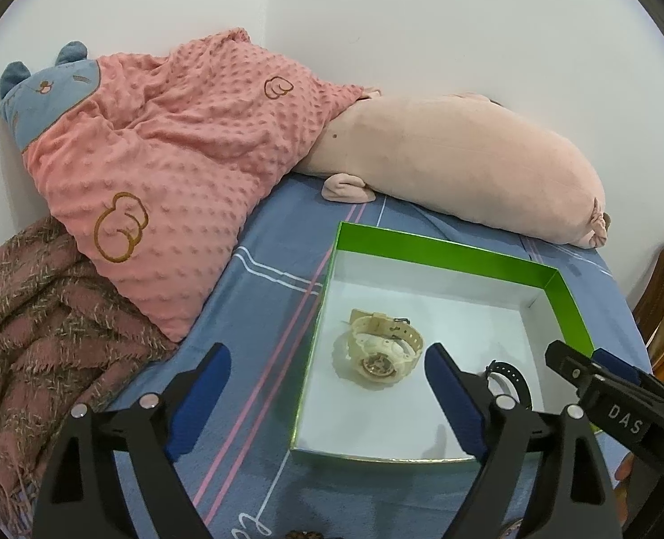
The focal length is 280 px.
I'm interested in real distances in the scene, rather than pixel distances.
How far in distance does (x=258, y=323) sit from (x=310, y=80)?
1.403 ft

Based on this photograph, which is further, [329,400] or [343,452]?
[329,400]

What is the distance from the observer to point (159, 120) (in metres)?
0.240

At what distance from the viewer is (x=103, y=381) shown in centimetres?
15.8

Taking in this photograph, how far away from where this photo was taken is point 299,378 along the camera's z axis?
218 millimetres

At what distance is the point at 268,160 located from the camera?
35.9cm

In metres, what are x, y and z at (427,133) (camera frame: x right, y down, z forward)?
(0.152, -0.215, 0.381)

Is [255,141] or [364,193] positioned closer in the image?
[255,141]

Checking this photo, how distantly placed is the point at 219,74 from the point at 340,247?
0.334 meters

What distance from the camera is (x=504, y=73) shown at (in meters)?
0.411

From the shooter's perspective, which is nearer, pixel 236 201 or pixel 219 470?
pixel 219 470

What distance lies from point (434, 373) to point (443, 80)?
0.625 metres

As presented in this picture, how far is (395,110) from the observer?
1.348 ft

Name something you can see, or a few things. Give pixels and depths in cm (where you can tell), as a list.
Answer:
- brown knit throw [36,309]
- long pink plush pillow [461,166]: 37.1 cm
- pink dotted blanket [183,157]: 25.6 cm
- cream watch [382,349]: 20.0 cm

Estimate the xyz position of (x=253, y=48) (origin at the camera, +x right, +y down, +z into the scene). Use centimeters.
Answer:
(-13.4, -38.8, 35.2)

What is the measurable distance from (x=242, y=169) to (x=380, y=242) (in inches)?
8.66

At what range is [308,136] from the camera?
399 mm

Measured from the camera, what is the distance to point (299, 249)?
0.340 metres
